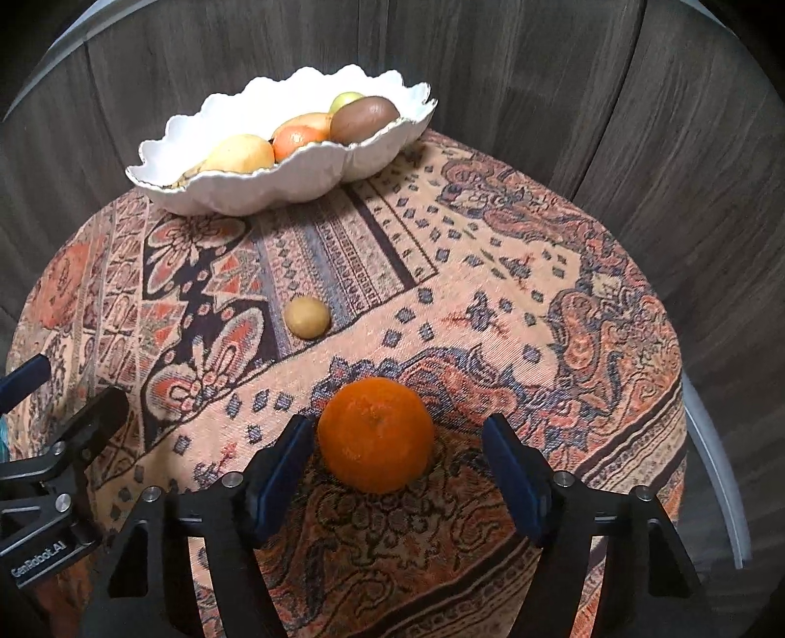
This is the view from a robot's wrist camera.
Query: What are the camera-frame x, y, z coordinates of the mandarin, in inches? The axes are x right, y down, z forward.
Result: -0.3, 1.3, 4.0
